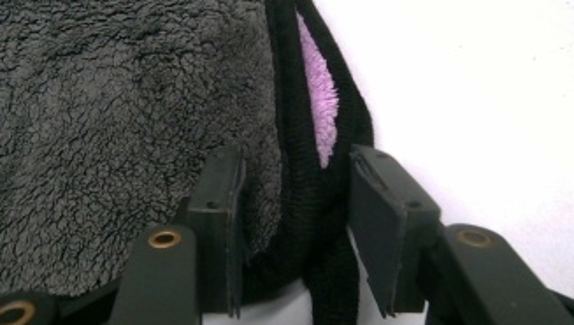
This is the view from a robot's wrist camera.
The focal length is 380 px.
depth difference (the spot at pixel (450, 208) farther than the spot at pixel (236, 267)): 38 mm
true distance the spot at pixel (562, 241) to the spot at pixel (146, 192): 112 mm
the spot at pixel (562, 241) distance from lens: 110 mm
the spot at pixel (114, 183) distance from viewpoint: 88 mm
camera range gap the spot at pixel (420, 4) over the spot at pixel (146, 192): 58 mm
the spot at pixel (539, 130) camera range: 123 mm
